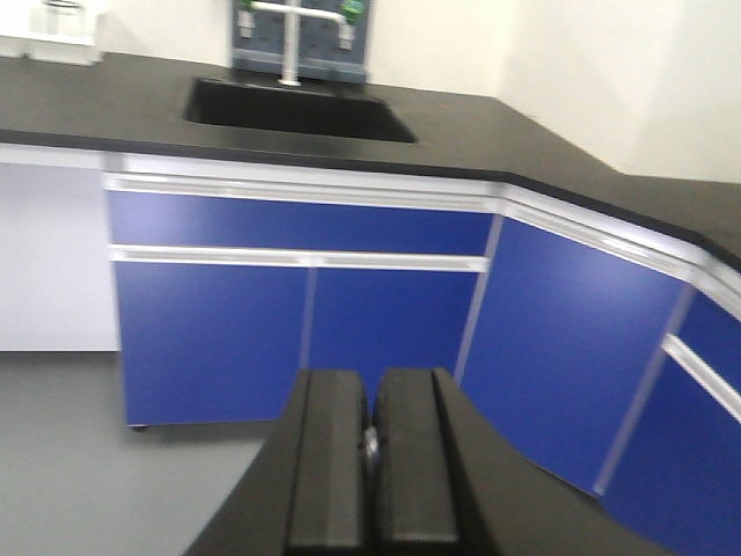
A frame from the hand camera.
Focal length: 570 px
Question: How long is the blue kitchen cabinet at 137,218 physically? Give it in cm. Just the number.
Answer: 76.1

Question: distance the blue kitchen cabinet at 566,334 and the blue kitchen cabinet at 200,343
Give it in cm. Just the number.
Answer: 78.3

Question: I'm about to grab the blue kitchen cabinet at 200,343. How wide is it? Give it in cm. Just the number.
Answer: 37.0

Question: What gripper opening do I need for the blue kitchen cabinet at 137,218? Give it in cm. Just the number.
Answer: 9.6

